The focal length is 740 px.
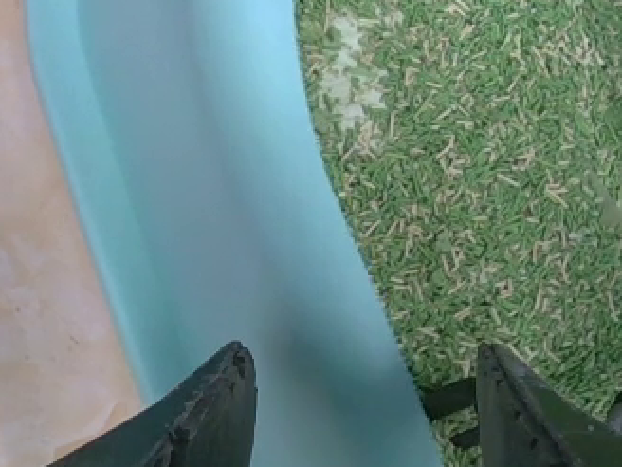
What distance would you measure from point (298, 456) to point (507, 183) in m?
0.20

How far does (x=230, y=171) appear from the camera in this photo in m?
0.15

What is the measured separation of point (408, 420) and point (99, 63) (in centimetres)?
12.2

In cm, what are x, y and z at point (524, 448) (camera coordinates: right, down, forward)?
(3.0, 3.0, 10.1)

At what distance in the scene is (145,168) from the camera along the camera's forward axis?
0.19 meters

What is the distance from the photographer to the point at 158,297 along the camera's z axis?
19.6cm

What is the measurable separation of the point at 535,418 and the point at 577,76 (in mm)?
276

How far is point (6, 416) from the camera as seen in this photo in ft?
0.85

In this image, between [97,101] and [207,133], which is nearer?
[207,133]

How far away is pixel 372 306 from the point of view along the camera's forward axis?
147mm

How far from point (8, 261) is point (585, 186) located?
0.792 ft

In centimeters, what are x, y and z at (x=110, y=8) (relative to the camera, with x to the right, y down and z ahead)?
(-4.8, -5.5, 18.6)

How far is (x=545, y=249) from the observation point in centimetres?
31.8

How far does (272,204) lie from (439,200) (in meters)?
0.18

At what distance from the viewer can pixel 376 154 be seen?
1.045ft

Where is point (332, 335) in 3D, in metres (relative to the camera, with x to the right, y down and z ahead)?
(0.004, 0.020, 0.145)

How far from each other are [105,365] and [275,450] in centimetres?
12.9

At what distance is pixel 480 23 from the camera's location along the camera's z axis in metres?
0.34

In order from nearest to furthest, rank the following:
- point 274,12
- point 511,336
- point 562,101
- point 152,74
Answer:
point 274,12
point 152,74
point 511,336
point 562,101

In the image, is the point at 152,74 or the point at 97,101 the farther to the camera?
the point at 97,101

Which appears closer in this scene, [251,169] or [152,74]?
[251,169]

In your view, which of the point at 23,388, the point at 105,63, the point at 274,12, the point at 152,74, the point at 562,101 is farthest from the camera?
the point at 562,101

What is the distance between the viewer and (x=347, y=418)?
0.15 m
